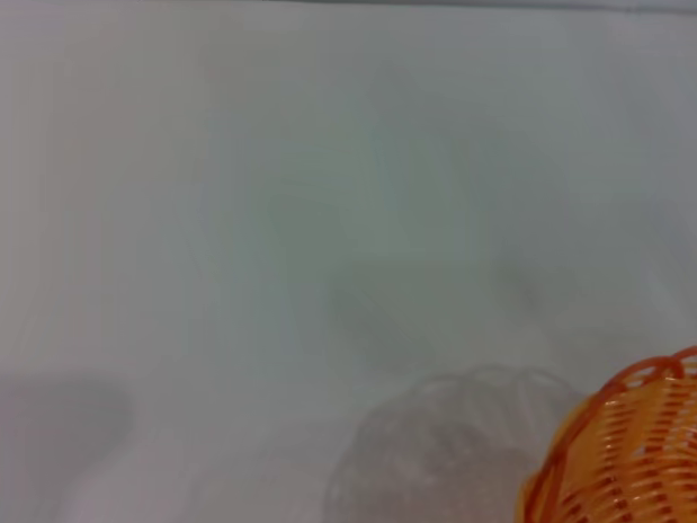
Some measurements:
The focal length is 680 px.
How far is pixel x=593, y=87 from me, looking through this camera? 471 mm
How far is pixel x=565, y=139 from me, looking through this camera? 438 mm
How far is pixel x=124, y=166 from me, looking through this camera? 321 mm
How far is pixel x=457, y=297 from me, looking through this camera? 356 mm
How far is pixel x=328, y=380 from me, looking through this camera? 312 mm
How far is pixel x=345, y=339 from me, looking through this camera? 323 mm
